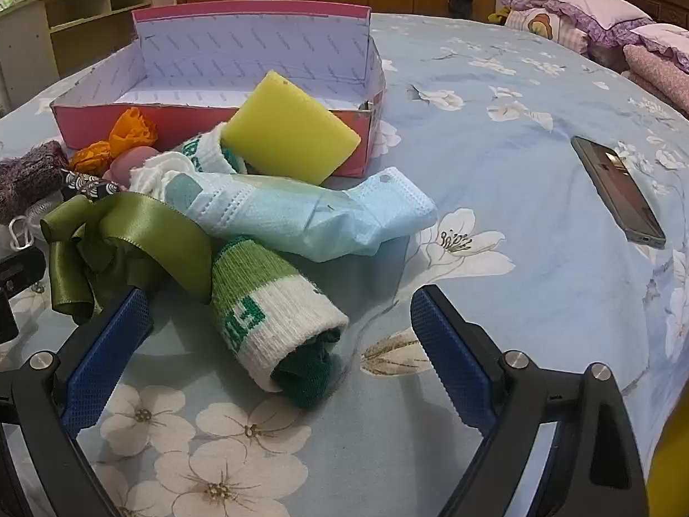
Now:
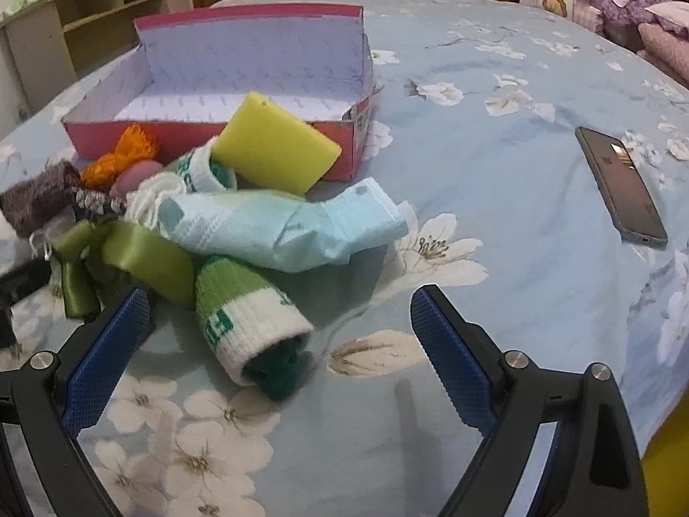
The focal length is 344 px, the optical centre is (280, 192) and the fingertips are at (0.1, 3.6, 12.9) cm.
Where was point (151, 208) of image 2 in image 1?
[158, 188]
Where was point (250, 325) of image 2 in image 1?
[285, 315]
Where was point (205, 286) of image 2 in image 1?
[227, 271]
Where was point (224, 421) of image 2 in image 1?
[245, 439]
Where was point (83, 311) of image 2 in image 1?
[74, 299]
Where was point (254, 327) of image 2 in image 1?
[291, 317]
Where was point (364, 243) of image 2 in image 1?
[394, 231]
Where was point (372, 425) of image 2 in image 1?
[415, 428]
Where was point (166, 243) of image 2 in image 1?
[182, 219]
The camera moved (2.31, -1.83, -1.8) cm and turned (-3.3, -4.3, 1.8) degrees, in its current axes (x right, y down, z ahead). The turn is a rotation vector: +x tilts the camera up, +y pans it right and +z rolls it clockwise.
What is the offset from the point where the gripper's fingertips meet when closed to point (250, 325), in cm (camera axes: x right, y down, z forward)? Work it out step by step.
Same point in image 1: (285, 315)
Lens distortion: small
Corrected for the turn = (285, 315) rotated by (3.3, 4.3, -1.8) degrees = (314, 293)
Shift in x = 314 - 250 = 64 px
Pixels from centre = 314 - 280 = 34 px
Depth = (focal length × move right - pixels from centre × move ahead) / shift = (344 × 2.31 - 34 × (-1.8)) / 64 = (794.64 - (-61.2)) / 64 = 855.84 / 64 = 13.4 cm
Right of the camera ≈ -1.3 cm
Down from the camera ≈ 5.5 cm
From the fingertips = (right, down, depth) - fingertips = (-1.3, 5.5, 13.4) - (0.1, 3.6, 12.9) = (-1.4, 1.9, 0.5) cm
Would closing now pinch that exact spot? no
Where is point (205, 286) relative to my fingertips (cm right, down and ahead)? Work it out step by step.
Same point in image 1: (227, 271)
Lens distortion: small
Corrected for the turn = (227, 271) rotated by (3.3, 4.3, -1.8) degrees = (256, 251)
Shift in x = 256 - 205 = 51 px
Pixels from centre = 256 - 280 = -24 px
Depth = (focal length × move right - pixels from centre × move ahead) / shift = (344 × 2.31 - (-24) × (-1.8)) / 51 = (794.64 - 43.2) / 51 = 751.44 / 51 = 14.7 cm
Right of the camera ≈ -3.3 cm
Down from the camera ≈ 4.2 cm
From the fingertips = (right, down, depth) - fingertips = (-3.3, 4.2, 14.7) - (0.1, 3.6, 12.9) = (-3.4, 0.6, 1.8) cm
Would closing now pinch that exact spot? no
